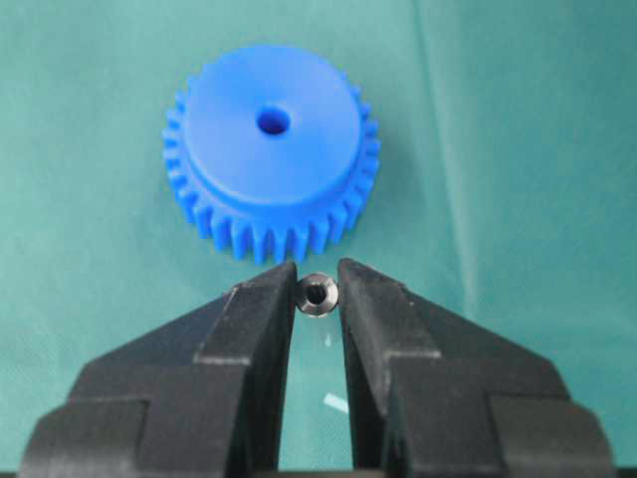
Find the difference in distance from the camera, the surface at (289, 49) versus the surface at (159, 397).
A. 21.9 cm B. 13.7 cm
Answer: B
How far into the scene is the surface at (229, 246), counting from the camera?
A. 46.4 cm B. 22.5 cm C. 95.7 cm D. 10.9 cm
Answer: B
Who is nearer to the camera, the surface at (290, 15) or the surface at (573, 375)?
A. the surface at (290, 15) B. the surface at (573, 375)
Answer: B
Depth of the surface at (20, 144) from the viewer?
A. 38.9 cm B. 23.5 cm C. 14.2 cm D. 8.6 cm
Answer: B
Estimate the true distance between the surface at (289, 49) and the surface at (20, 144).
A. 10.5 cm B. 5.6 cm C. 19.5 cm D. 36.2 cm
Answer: A
